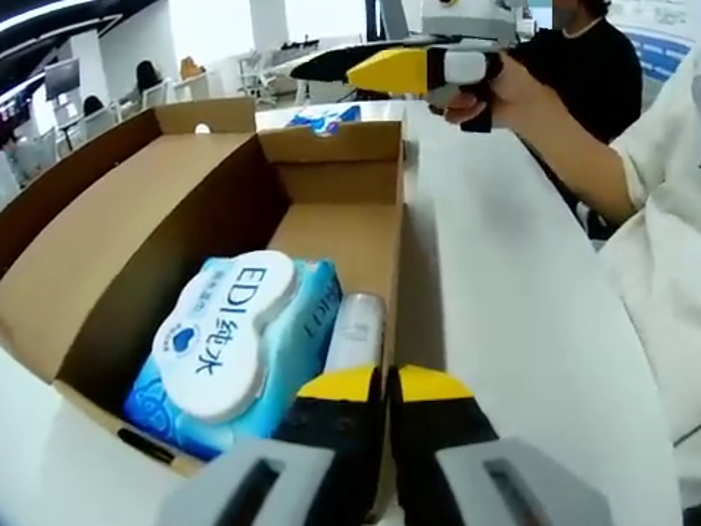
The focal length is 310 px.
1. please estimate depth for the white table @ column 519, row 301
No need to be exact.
Estimated at 8 inches.
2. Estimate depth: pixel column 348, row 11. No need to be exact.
It's 134 inches away.
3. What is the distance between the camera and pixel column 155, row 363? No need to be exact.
5 inches.
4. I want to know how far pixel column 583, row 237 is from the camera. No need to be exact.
10 inches.
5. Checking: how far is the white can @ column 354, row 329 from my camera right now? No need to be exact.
It's 7 inches away.
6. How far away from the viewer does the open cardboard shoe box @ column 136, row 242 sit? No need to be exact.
The depth is 6 inches.
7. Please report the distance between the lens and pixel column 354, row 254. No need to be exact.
Looks like 11 inches.
